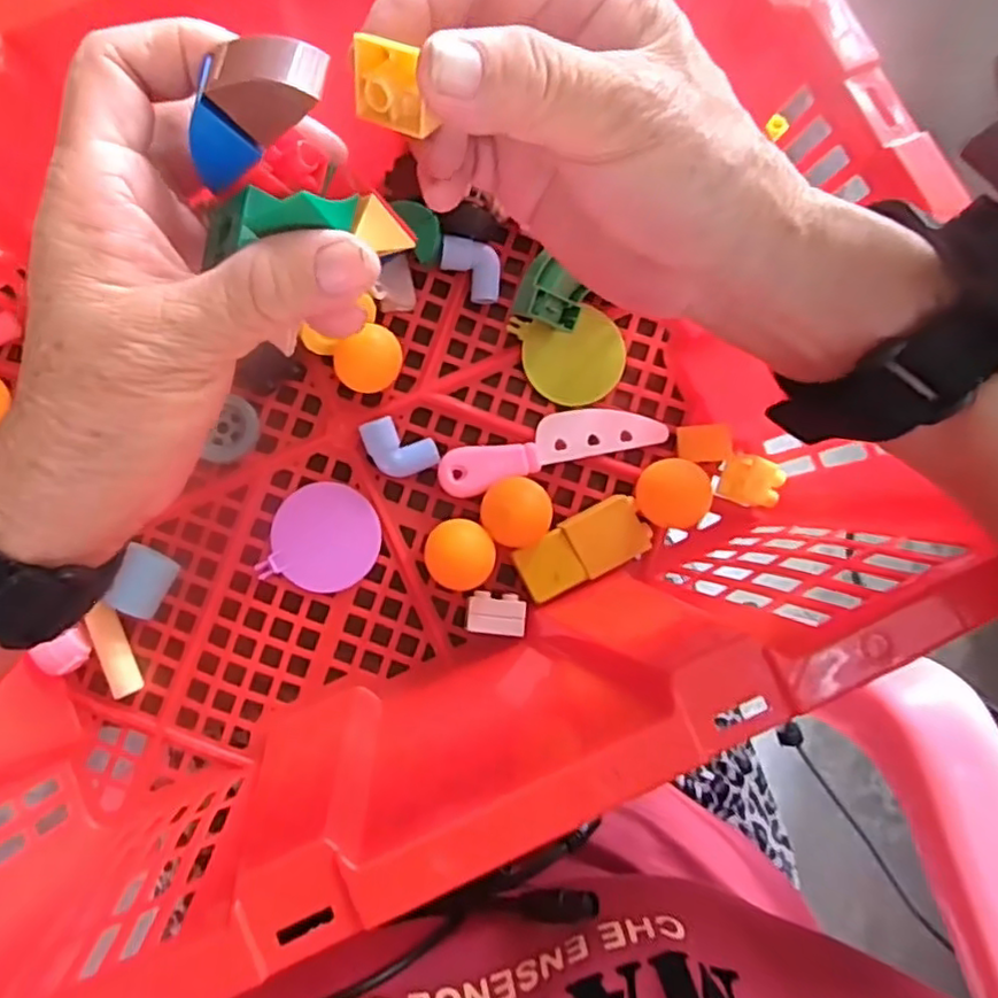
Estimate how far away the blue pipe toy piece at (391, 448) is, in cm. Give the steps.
Edges: (360, 426), (436, 467)
Actual size across the view ≈ 4.7 cm
Apparent size = √((436 − 360)² + (467 − 426)²) = 86 px
Focal length ≈ 710 px
Depth = focal length × actual size ÷ apparent size = 710 × 4.7 ÷ 86 = 38.8 cm
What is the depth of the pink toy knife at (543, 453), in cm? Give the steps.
Edges: (437, 481), (654, 419)
Actual size across the view ≈ 12.6 cm
Apparent size = √((654 − 437)² + (481 − 419)²) = 226 px
Depth = focal length × actual size ÷ apparent size = 710 × 12.6 ÷ 226 = 39.6 cm
